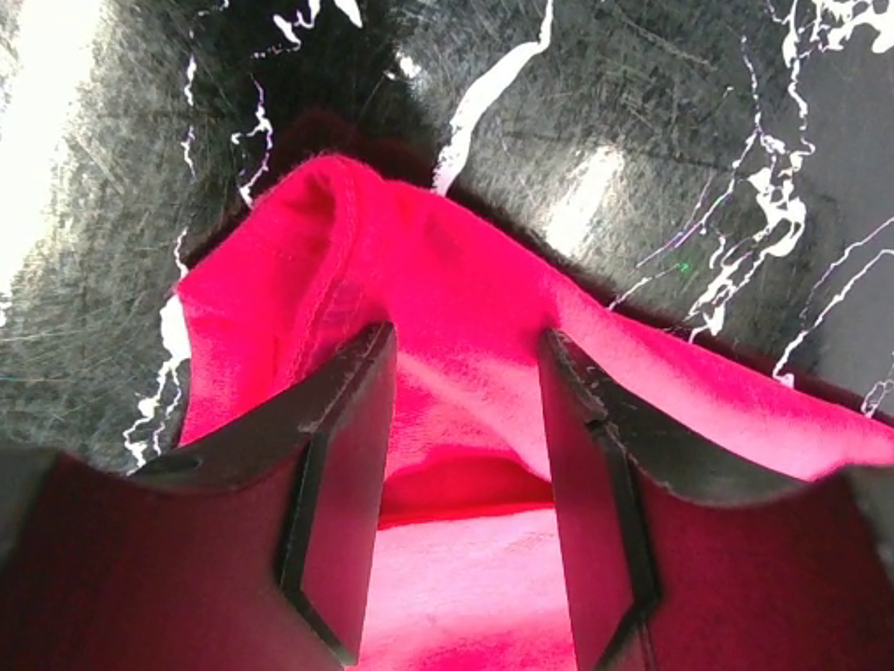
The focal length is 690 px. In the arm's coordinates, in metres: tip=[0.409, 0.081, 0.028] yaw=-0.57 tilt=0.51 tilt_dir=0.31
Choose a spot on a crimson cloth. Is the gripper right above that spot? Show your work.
Crimson cloth: pixel (420, 267)
Where the gripper would land: (462, 338)
Gap right in the picture ≈ -0.009 m
Gap up in the picture ≈ 0.018 m
Picture right, in the arm's axes = (cos(yaw), sin(yaw)) = (cos(-0.57), sin(-0.57)) = (0.842, -0.540)
Picture up, in the arm's axes = (-sin(yaw), cos(yaw)) = (0.540, 0.842)
Move = gap right × picture right + gap up × picture up = -0.009 × (0.842, -0.540) + 0.018 × (0.540, 0.842) = (0.002, 0.020) m
Target = tip + move = (0.409, 0.081) + (0.002, 0.020) = (0.411, 0.101) m
Distance to move = √(0.002² + 0.020²) = 0.02010 m
Lined up (within 0.02 m)? 0.02010 ≥ 0.02, so no
